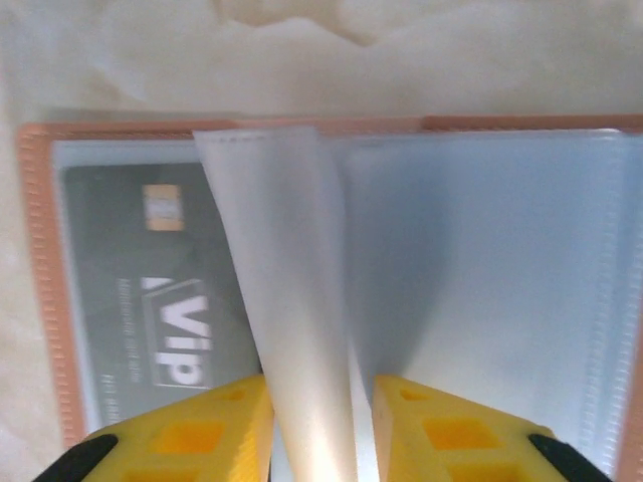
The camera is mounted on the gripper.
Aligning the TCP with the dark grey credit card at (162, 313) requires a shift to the left.
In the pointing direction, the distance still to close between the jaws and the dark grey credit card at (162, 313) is 2 cm.
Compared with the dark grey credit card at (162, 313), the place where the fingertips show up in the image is lower.
